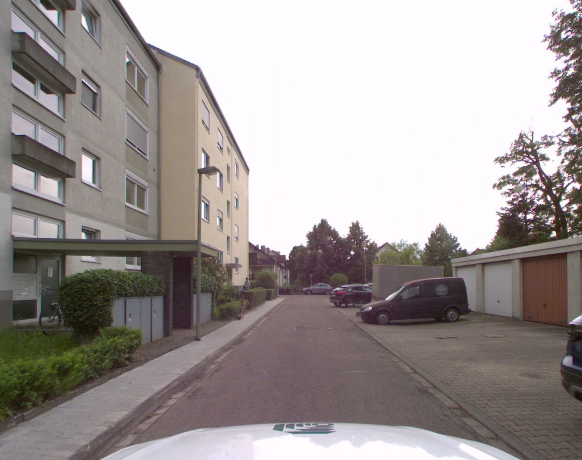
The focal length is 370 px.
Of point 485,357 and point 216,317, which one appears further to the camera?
point 216,317

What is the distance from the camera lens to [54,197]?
12.6 m

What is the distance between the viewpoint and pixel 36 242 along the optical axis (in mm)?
10224

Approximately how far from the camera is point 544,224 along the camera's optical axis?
24.0 meters

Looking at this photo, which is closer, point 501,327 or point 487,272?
point 501,327

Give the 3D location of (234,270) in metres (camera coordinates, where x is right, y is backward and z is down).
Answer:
(-4.73, -30.61, 3.34)

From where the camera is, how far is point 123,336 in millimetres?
6298

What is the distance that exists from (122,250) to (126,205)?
26.3ft

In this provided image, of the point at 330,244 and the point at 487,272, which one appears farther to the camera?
the point at 330,244

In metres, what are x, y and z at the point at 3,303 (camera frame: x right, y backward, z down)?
(-7.51, -9.68, 1.92)

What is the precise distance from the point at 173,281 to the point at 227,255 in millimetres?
18690

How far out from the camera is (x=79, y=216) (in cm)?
1338

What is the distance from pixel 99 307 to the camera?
6.87m

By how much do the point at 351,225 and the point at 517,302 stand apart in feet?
145

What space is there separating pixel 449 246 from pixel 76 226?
164 ft

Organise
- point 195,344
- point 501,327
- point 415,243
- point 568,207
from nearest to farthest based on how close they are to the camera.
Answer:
point 195,344, point 501,327, point 568,207, point 415,243

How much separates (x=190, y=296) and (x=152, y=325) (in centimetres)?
287

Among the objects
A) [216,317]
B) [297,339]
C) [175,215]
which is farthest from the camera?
[175,215]

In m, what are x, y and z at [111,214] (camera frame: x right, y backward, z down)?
(-7.33, -15.56, -0.57)

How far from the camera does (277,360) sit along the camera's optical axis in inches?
277

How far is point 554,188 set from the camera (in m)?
27.7

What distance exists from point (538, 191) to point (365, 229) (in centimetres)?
3045

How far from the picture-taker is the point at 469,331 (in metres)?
10.7
